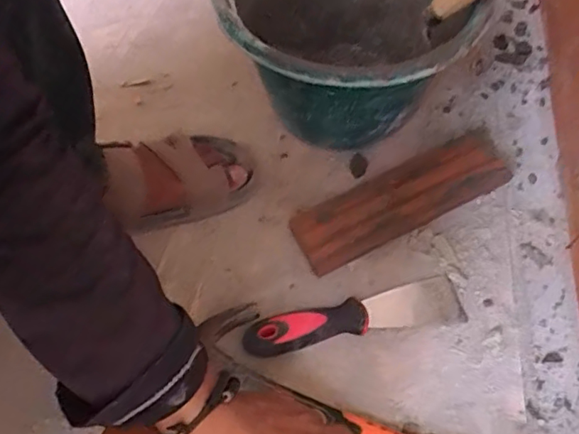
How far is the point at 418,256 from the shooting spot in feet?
1.770

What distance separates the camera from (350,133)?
54.8 cm

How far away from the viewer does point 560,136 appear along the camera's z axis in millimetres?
653

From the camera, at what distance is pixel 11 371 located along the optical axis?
0.482 meters

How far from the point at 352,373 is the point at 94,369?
0.242m

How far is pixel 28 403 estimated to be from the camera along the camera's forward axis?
472 millimetres

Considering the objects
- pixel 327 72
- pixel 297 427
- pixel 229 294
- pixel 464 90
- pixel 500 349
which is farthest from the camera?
pixel 464 90

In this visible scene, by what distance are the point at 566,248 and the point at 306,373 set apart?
0.298 metres

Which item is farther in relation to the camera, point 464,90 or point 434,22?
point 464,90

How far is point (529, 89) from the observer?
67.2cm

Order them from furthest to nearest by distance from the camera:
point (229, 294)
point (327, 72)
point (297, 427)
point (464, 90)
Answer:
point (464, 90)
point (229, 294)
point (327, 72)
point (297, 427)

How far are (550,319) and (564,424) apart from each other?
9.3cm

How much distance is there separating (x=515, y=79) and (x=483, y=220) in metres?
0.221

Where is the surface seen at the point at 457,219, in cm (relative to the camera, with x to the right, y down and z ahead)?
(17.2, 0.2, 56.0)

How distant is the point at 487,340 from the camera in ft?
1.614

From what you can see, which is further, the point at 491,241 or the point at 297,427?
the point at 491,241

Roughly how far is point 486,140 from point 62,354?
0.471m

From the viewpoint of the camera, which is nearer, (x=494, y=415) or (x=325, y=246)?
(x=494, y=415)

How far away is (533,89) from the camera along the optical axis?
67.4cm

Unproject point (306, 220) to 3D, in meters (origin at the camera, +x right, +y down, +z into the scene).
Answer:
(0.017, 0.003, 0.558)

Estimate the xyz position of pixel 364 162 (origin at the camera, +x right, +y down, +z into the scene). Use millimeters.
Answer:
(83, -60, 598)

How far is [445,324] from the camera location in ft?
1.662

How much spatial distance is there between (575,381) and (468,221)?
0.563 feet
